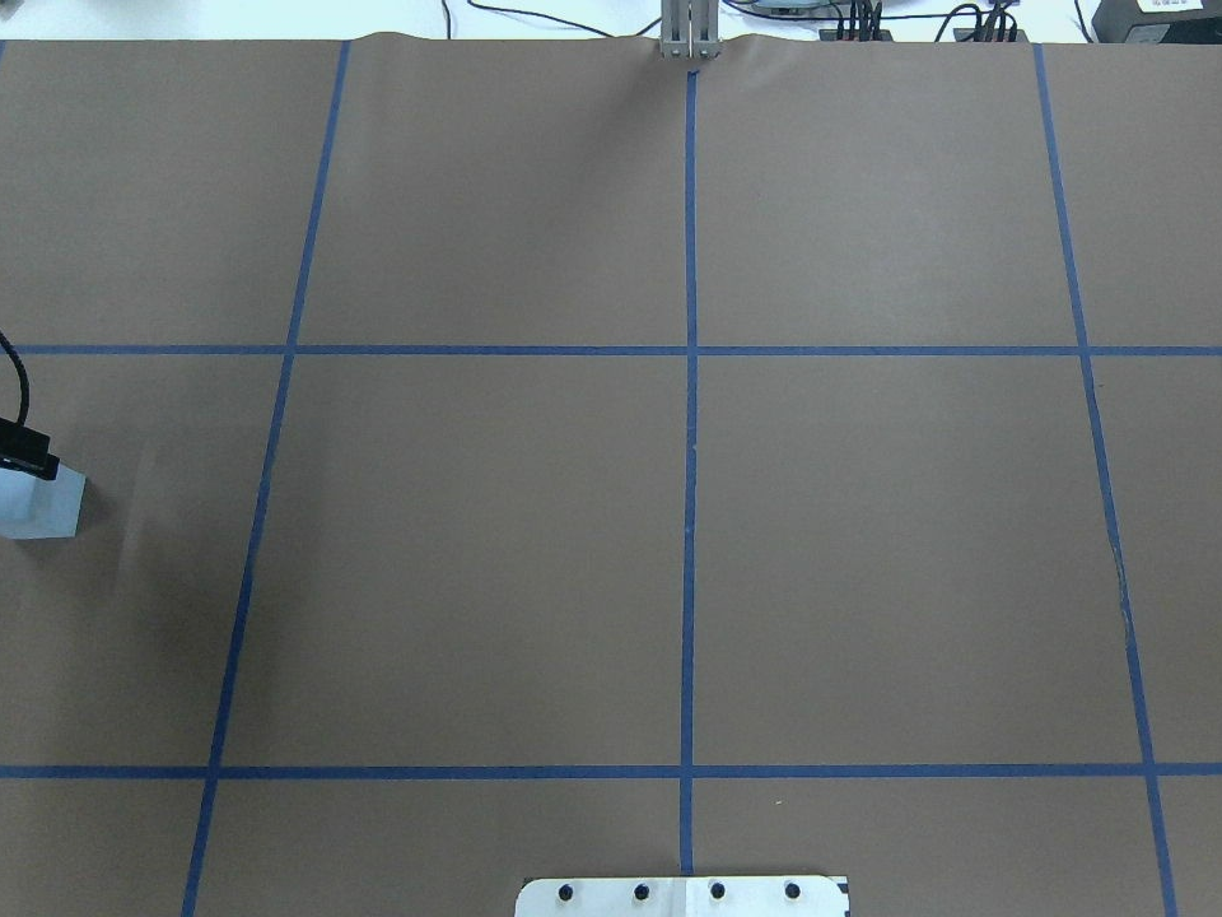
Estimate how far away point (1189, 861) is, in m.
0.738
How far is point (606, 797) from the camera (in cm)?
75.1
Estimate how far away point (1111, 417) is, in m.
0.882
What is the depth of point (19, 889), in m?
0.715
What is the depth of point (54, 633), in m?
0.791
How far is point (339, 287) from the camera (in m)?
0.929
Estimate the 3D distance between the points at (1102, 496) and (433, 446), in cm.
65.1
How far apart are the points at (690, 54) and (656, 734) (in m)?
0.752
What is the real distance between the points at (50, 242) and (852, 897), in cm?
102.7
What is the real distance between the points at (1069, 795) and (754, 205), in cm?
65.8
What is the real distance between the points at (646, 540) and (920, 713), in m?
0.292
